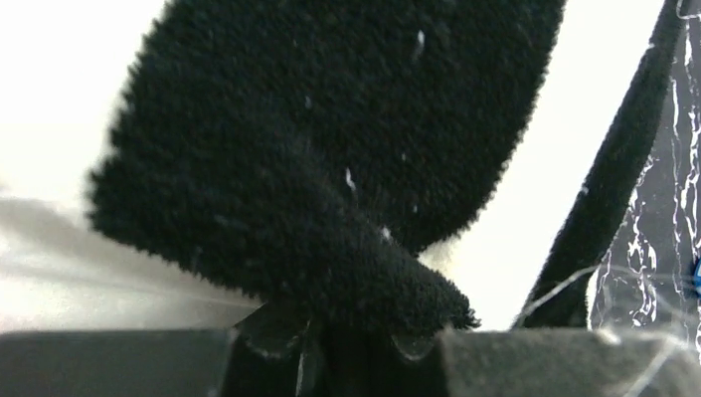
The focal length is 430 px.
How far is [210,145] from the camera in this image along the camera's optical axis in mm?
85

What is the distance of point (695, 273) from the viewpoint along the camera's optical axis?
1.555ft

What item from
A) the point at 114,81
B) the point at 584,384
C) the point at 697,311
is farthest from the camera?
the point at 697,311

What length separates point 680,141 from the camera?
0.462 meters

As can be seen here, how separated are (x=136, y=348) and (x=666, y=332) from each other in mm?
565

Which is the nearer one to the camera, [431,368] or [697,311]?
[431,368]

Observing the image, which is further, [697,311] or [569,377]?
[697,311]

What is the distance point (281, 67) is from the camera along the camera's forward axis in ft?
0.296

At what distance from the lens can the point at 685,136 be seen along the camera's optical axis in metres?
0.467

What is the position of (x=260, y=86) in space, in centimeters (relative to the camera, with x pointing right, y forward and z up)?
(-1.9, 8.9, 2.3)

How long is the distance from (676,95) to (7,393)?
581 mm

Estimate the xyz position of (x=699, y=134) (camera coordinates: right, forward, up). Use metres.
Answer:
(0.399, 0.483, 0.073)

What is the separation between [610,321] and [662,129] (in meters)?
0.210

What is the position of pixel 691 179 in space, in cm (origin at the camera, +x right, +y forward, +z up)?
(38.4, 47.5, 2.1)

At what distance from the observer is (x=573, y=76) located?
116 millimetres

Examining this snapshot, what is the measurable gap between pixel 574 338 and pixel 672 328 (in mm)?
555

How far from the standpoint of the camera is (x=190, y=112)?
85 mm

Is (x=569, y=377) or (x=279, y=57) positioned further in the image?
(x=279, y=57)

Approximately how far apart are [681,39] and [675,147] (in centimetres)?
11.9

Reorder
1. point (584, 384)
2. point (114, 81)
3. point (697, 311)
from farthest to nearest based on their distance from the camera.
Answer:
point (697, 311) → point (114, 81) → point (584, 384)

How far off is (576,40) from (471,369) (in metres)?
0.113

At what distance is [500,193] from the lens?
0.113 meters

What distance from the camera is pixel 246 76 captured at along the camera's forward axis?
0.088 metres
